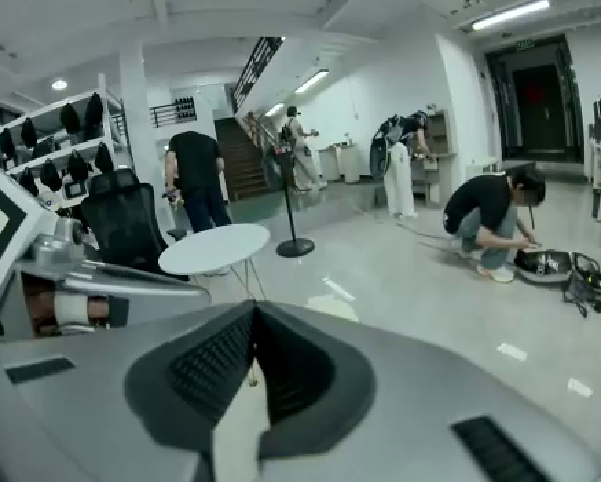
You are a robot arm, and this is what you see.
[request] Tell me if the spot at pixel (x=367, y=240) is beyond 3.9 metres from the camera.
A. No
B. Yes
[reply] A
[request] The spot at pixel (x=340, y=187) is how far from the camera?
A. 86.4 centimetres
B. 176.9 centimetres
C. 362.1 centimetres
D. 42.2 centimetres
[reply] C
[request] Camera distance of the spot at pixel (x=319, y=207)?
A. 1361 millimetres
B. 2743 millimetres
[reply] B
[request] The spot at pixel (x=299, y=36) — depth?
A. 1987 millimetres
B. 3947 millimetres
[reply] A
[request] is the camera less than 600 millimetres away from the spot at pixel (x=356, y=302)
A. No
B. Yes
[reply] A
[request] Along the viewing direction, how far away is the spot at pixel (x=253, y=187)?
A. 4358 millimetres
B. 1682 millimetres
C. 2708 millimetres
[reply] A
